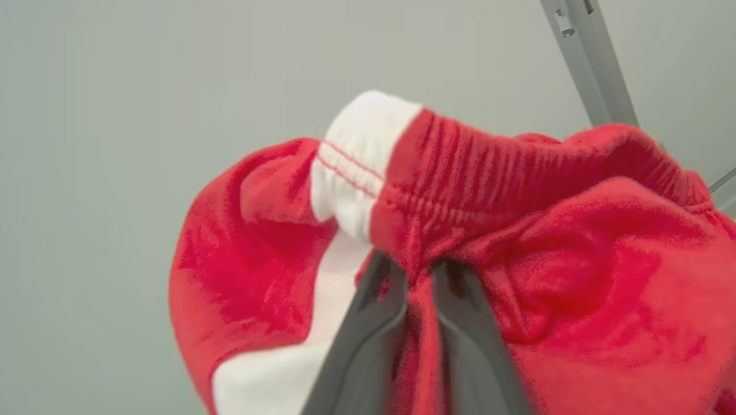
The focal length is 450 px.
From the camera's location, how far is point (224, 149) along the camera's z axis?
0.443 metres

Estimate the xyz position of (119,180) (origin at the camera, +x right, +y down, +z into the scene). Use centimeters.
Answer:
(-22.7, -2.5, 42.9)

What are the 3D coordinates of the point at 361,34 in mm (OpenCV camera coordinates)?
(-5, -162, 428)

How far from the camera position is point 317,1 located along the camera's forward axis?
409 mm

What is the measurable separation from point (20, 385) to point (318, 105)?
0.423 metres

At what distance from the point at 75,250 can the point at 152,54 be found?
0.201m

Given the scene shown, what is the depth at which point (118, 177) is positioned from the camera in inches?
16.86

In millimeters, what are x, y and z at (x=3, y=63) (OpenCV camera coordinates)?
(-280, -111, 360)

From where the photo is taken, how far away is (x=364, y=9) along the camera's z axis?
0.420 m

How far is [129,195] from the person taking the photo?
43.8 centimetres

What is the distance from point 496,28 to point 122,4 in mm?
338

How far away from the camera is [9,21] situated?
34.8 centimetres

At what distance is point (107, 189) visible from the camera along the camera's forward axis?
1.409 ft

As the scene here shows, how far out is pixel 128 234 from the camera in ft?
1.484

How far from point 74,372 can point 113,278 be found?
121 millimetres

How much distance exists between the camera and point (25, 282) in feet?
1.436

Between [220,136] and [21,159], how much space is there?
0.531 ft

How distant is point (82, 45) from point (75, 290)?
0.770ft
